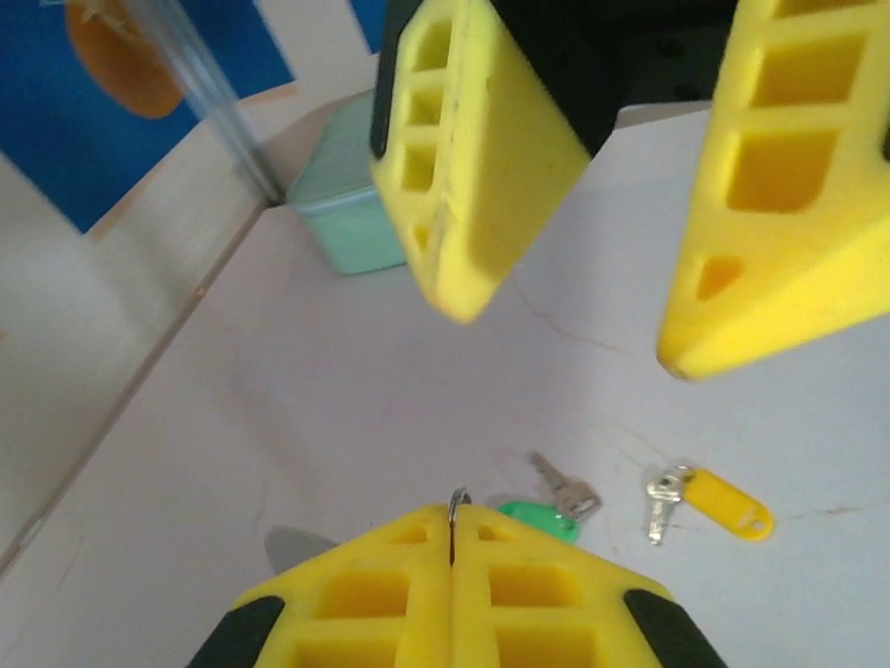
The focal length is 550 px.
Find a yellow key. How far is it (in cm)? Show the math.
Position in the image: (740, 514)
Edges: (714, 521), (735, 487)
Size in pixels = √((735 − 714)² + (521 − 487)²) = 40 px
Real size ≈ 2.1 cm
Depth = focal length × real size / size in pixels = 550 × 2.1 / 40 = 28.9 cm
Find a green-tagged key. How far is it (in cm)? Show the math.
Position in the image: (538, 515)
Edges: (510, 502), (578, 533)
Size in pixels = √((578 − 510)² + (533 − 502)²) = 75 px
Real size ≈ 4.4 cm
Depth = focal length × real size / size in pixels = 550 × 4.4 / 75 = 32.3 cm
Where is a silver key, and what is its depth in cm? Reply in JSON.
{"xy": [576, 500], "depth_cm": 31.2}
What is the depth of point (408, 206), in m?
0.110
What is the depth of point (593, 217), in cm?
49.1
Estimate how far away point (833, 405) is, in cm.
29.9
